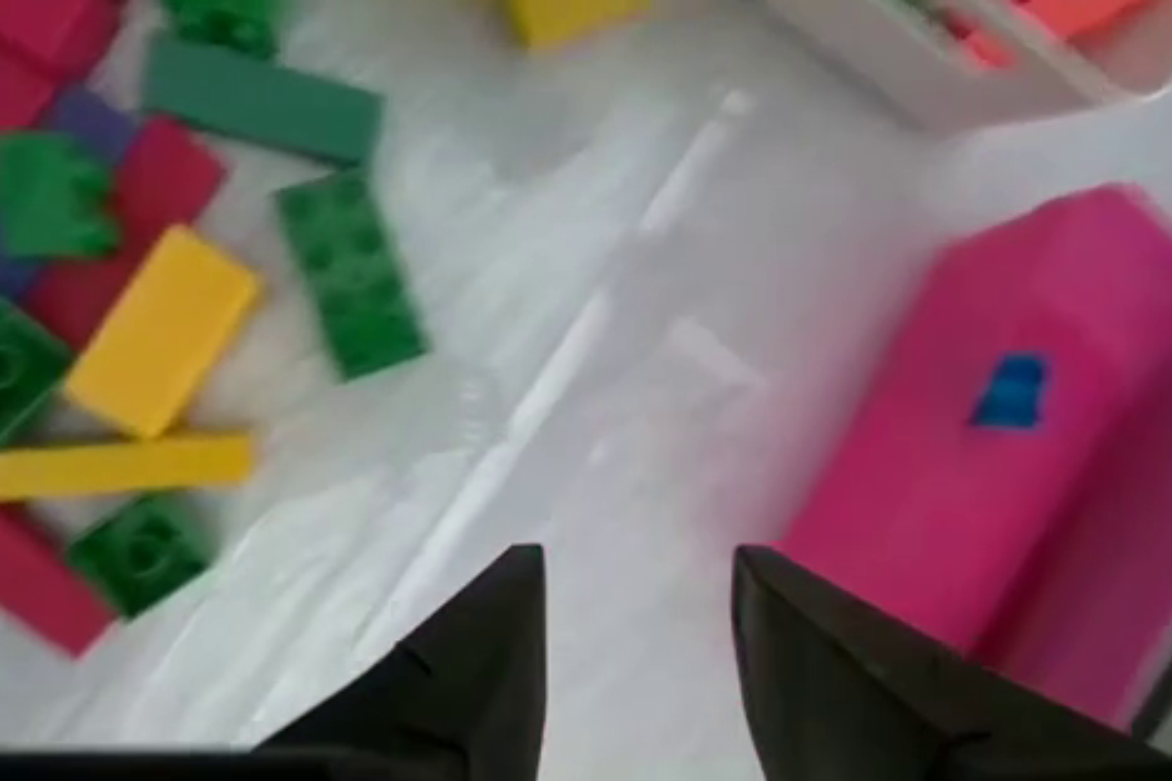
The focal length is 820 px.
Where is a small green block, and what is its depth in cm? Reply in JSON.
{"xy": [141, 554], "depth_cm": 26.0}
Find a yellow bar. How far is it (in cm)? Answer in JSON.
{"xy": [186, 461], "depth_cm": 25.4}
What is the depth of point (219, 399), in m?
0.278
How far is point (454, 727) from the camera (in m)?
0.061
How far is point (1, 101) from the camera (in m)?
0.239
